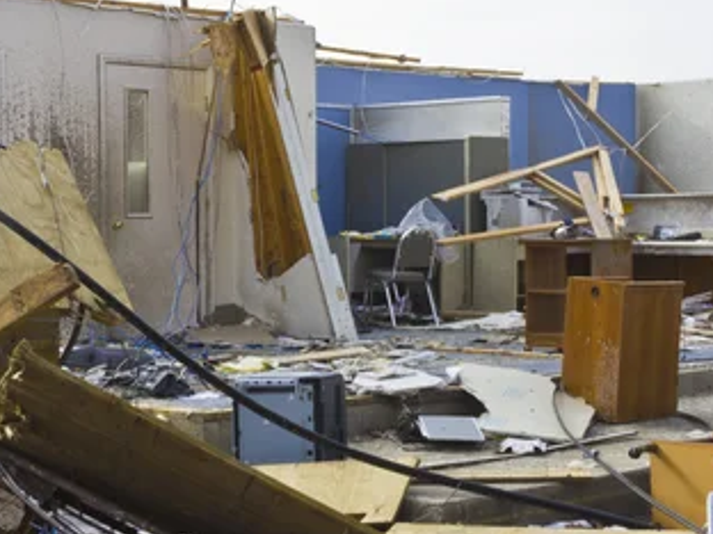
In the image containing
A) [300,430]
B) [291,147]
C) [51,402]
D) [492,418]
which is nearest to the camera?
[51,402]

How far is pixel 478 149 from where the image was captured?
54.6 feet

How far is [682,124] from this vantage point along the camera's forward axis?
20.7m

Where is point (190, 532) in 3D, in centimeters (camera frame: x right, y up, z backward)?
(-60, -96, -537)

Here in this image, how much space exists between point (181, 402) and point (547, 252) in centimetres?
560

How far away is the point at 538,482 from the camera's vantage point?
7.77 meters

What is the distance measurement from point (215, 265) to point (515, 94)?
707cm

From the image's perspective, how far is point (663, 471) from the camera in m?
7.64

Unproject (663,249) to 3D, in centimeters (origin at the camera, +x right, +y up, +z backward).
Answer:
(342, 19, -1626)

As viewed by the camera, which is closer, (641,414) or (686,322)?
(641,414)

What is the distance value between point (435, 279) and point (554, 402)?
6.44m

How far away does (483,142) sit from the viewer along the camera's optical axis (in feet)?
54.8

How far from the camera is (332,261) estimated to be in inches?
521

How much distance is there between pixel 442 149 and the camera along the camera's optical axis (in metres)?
17.1

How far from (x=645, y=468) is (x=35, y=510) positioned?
434 cm

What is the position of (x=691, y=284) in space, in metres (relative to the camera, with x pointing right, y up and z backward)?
(3.87, -0.20, -16.89)

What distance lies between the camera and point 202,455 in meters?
4.72

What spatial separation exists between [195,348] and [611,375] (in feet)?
13.4

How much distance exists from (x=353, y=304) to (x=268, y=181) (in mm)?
3194

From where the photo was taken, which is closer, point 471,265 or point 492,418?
point 492,418

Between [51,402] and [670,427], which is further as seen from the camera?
[670,427]

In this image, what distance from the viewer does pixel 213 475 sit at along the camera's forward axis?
481 centimetres

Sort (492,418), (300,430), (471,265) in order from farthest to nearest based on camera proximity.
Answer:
(471,265) → (492,418) → (300,430)
